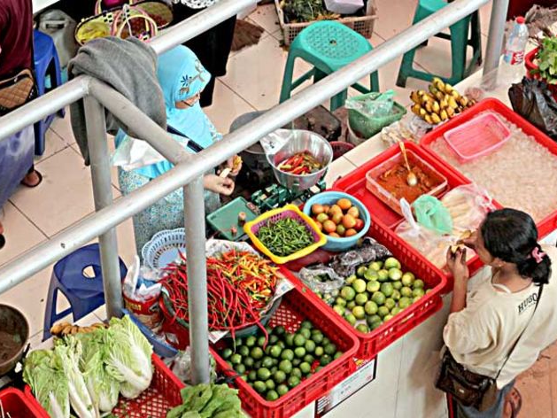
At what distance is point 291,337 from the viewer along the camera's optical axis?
14.9 feet

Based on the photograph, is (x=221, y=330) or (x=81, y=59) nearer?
(x=81, y=59)

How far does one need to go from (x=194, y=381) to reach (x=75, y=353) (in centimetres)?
45

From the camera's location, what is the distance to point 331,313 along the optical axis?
459cm

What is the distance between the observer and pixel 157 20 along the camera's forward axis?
705 cm

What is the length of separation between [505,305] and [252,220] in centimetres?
116

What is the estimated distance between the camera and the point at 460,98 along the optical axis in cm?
570

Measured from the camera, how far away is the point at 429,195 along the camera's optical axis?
5153 millimetres

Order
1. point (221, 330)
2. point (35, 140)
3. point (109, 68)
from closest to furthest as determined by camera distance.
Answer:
point (109, 68) → point (221, 330) → point (35, 140)

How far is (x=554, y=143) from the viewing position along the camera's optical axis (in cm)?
539

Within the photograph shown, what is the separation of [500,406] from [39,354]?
84.4 inches

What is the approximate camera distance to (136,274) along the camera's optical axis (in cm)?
446

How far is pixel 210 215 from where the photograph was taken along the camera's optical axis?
493cm

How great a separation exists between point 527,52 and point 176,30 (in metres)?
2.68

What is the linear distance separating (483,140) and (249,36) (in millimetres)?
2843

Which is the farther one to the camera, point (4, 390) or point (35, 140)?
point (35, 140)

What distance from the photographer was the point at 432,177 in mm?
5278

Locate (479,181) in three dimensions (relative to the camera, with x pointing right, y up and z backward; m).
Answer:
(0.95, 0.13, -5.31)

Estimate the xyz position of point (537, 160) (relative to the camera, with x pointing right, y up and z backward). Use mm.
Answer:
(1252, 234, -5403)

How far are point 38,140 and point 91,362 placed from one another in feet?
10.3

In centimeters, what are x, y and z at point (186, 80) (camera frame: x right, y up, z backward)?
(-41, 58, -504)

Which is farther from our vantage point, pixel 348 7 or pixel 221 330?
pixel 348 7

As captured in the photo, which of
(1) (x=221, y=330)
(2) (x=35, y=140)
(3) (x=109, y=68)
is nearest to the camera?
(3) (x=109, y=68)
